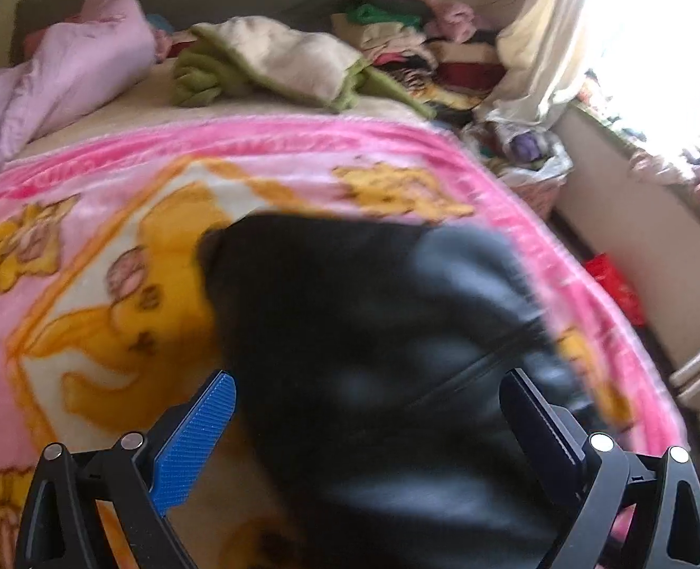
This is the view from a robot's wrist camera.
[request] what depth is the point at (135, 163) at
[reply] 39.9 centimeters
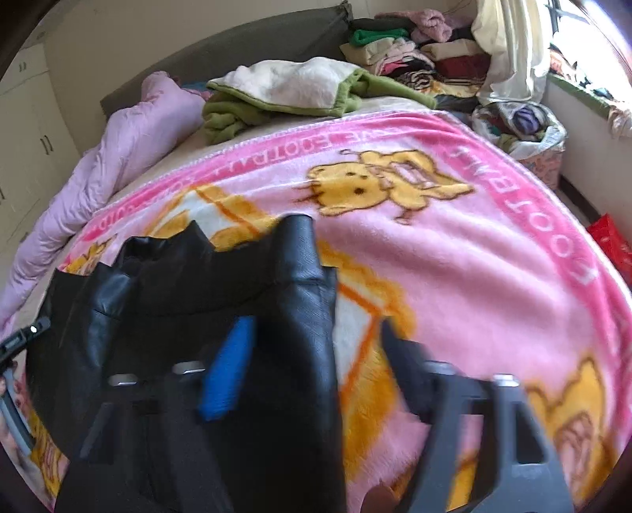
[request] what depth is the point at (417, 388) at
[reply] 6.6 centimeters
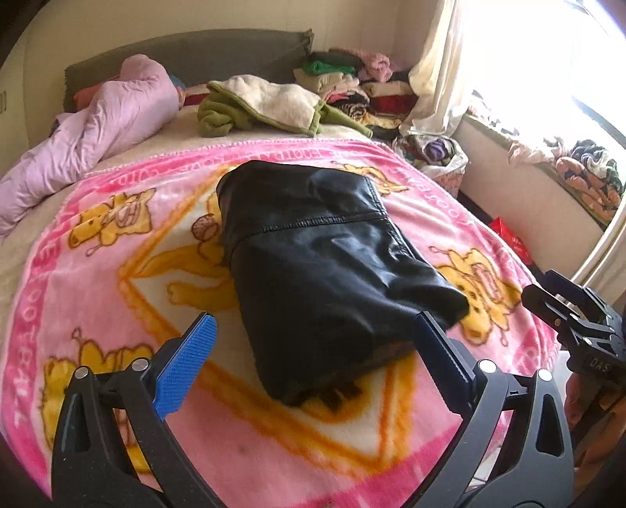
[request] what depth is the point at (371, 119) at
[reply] 150.9 centimeters
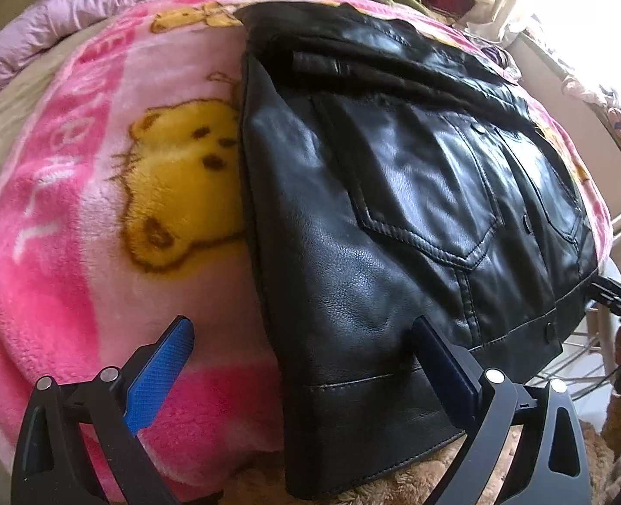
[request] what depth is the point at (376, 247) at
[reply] 12.4 centimeters
